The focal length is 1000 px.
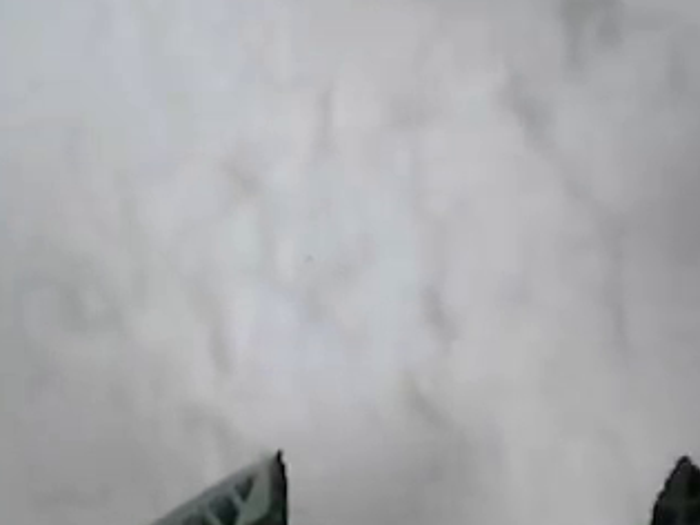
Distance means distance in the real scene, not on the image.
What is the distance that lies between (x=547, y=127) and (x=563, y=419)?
0.177ft

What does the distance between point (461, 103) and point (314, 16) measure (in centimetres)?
3.8

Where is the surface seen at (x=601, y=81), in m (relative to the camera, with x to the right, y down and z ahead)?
(0.046, -0.033, 0.186)

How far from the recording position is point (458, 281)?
0.599 feet

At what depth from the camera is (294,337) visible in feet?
0.620

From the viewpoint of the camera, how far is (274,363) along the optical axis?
18.9cm

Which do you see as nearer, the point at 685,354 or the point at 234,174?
the point at 685,354

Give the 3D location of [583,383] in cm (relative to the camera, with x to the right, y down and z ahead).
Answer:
(4.0, 2.1, 17.0)

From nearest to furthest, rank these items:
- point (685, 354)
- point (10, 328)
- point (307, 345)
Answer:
point (685, 354)
point (307, 345)
point (10, 328)

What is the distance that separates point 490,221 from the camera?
0.604ft

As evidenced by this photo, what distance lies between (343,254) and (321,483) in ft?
0.142

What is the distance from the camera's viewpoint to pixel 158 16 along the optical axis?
221 millimetres

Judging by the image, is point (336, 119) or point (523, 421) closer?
point (523, 421)

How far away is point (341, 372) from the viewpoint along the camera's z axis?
0.604ft

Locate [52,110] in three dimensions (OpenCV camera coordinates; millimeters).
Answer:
(-65, -33, 222)

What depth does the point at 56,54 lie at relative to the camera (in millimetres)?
226

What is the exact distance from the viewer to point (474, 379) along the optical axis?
0.176m

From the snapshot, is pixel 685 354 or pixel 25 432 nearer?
pixel 685 354

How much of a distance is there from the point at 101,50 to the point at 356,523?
0.388ft

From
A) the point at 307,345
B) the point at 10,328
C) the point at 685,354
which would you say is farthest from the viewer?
the point at 10,328

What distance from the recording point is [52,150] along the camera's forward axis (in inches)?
8.62

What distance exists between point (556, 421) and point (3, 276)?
119mm

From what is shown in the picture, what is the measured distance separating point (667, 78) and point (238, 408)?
0.324 feet
